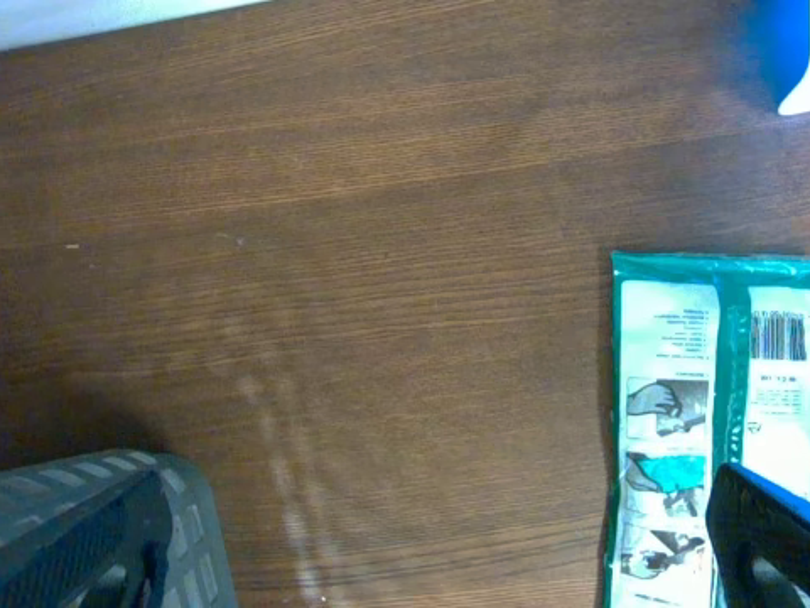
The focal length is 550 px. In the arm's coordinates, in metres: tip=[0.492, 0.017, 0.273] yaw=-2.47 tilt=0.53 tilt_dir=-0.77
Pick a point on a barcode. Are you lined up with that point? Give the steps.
Barcode: at (775, 326)
Spot straight below the gripper: (471, 381)
Gap right in the image ~ 0.193 m
Gap up in the image ~ 0.038 m
Image right, in the arm's axes = (cos(yaw), sin(yaw)) = (cos(-2.47), sin(-2.47)) = (-0.783, -0.622)
Image up, in the arm's axes = (-sin(yaw), cos(yaw)) = (0.622, -0.783)
Move = gap right * image right + gap up * image up = 0.193 * (-0.783, -0.622) + 0.038 * (0.622, -0.783) = (-0.127, -0.150) m
Goal = tip + move = (0.492, 0.017) + (-0.127, -0.150) = (0.365, -0.133) m
Length of the move = sqrt((-0.127)**2 + (-0.150)**2) = 0.197 m
Lined up (within 0.02 m)? 0.197 >= 0.02, so no
